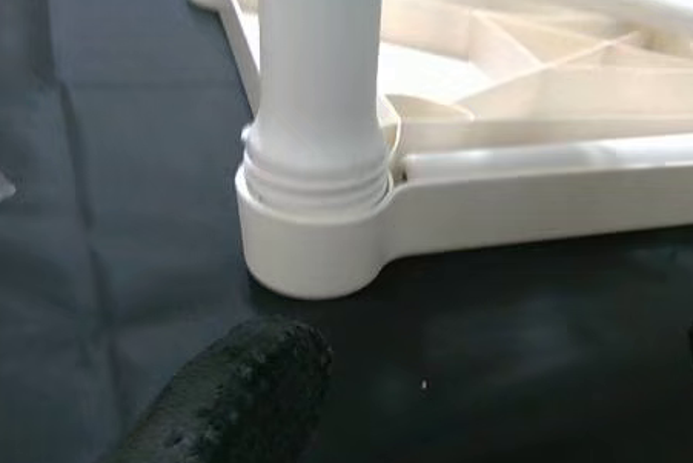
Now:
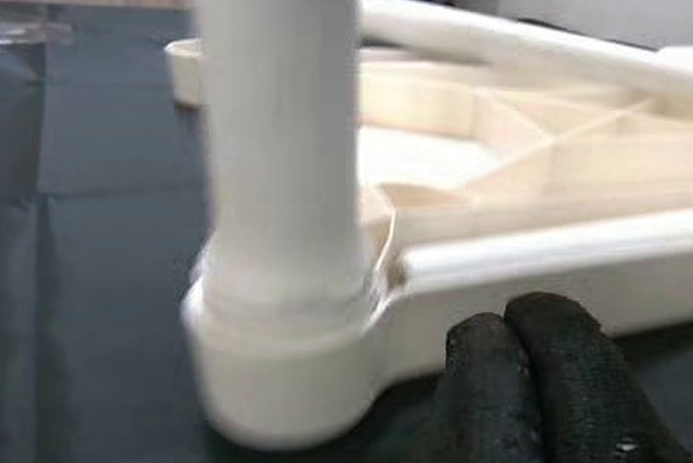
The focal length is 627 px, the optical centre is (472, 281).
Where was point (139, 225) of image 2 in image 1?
[154, 116]
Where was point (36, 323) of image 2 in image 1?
[76, 193]
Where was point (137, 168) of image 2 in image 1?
[146, 63]
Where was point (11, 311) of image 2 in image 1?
[52, 181]
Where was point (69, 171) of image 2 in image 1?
[83, 61]
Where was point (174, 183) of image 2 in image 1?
[183, 81]
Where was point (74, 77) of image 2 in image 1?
out of view
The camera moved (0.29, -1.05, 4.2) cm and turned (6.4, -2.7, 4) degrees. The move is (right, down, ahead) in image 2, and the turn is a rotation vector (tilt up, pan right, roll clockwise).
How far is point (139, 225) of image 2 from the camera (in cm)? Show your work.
Match in image 1: (154, 116)
Lens distortion: small
Corrected for the turn = (154, 116) rotated by (-6.4, 2.7, -4) degrees = (189, 212)
Parallax in x = 189 - 139 = 50 px
Pixels from centre = 189 - 472 = -283 px
Depth = (focal length × move right - pixels from centre × move ahead) / parallax = (627 × 0.29 - (-283) × 4.2) / 50 = (181.83 - (-1188.6)) / 50 = 1370.43 / 50 = 27.4 cm
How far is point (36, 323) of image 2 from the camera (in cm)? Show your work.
Match in image 1: (76, 193)
Lens distortion: small
Corrected for the turn = (76, 193) rotated by (-6.4, 2.7, -4) degrees = (116, 291)
Parallax in x = 116 - 36 = 80 px
Pixels from centre = 116 - 472 = -356 px
Depth = (focal length × move right - pixels from centre × move ahead) / parallax = (627 × 0.29 - (-356) × 4.2) / 80 = (181.83 - (-1495.2)) / 80 = 1677.03 / 80 = 21.0 cm
